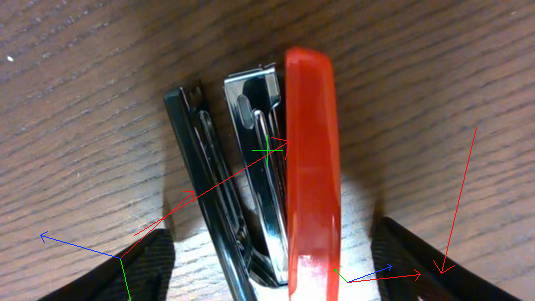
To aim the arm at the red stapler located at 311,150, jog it 0.4 inches to the right and 1.7 inches up.
